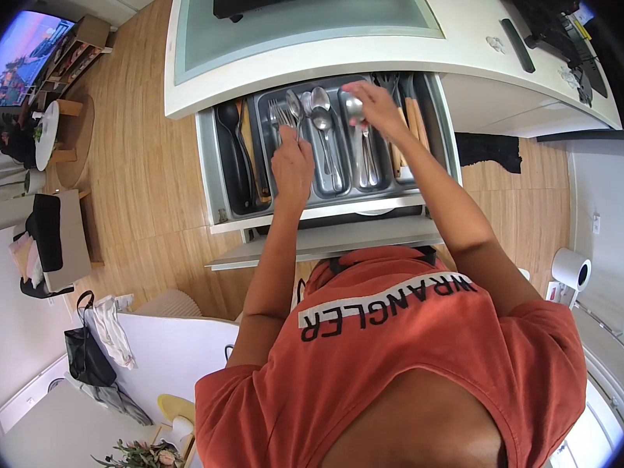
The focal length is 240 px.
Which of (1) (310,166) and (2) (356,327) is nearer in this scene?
(2) (356,327)

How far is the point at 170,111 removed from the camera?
382mm

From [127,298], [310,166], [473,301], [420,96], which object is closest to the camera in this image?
[473,301]

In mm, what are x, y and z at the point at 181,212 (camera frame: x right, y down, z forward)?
(-835, -148, 1375)

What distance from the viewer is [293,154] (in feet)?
1.13

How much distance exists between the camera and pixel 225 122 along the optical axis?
485 mm

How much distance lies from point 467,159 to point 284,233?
127.4 cm

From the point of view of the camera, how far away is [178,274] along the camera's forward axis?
1427mm

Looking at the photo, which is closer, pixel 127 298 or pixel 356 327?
pixel 356 327

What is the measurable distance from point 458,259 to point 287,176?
0.932 ft

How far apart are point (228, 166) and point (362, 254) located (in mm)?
343

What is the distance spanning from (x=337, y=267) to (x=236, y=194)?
0.28m

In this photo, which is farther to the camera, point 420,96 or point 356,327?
point 420,96

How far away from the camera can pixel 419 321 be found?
17.3 centimetres

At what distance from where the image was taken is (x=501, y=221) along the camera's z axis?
1.14 m

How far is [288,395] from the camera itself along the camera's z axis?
158mm

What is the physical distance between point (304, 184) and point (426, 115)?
34.3 cm

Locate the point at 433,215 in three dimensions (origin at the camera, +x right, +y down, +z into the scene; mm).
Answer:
(185, -29, 330)

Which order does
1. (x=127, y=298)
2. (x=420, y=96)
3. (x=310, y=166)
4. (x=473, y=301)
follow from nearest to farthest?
(x=473, y=301) < (x=310, y=166) < (x=420, y=96) < (x=127, y=298)

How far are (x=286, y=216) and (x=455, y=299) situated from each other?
10.19 inches

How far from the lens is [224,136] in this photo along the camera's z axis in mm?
488

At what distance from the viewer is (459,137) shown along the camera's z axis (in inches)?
42.41

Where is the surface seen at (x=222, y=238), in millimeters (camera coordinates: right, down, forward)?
(-516, 25, 1317)
